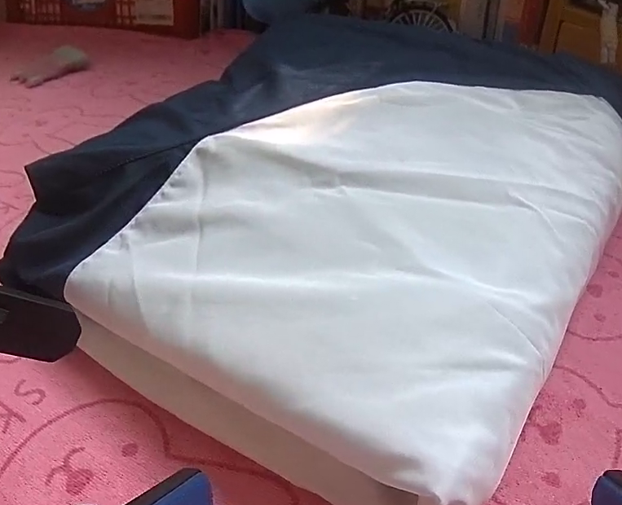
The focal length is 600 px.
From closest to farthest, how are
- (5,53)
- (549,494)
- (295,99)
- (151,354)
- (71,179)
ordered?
(549,494)
(151,354)
(71,179)
(295,99)
(5,53)

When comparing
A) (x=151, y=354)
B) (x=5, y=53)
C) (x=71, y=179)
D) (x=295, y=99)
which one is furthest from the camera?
(x=5, y=53)

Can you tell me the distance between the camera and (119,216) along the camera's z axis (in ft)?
0.836

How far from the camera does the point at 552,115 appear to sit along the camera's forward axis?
0.294m

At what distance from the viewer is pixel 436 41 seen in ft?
1.090

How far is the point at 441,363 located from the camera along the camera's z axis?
7.00 inches

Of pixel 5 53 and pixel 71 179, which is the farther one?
pixel 5 53

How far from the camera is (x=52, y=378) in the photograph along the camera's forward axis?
0.230m

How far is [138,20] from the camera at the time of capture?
657mm

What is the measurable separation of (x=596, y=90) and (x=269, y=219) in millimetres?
221

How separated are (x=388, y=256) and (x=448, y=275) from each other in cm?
2.3

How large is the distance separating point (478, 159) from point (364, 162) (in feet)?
0.162

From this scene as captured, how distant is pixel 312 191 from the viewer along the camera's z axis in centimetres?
24.4

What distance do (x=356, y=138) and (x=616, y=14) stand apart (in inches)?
12.91

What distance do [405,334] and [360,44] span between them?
20.8cm

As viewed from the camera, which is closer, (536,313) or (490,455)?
(490,455)

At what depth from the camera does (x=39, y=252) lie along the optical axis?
0.814 feet

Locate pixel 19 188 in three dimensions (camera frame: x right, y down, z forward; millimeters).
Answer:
(-187, -45, 359)

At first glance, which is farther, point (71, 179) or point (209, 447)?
point (71, 179)

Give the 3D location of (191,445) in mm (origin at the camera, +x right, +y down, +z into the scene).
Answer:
(-44, 67, 206)

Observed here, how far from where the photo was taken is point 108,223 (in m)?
0.254

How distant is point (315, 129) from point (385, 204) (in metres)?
0.061

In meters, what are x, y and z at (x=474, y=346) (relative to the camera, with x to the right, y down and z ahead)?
(0.050, 0.029, 0.182)
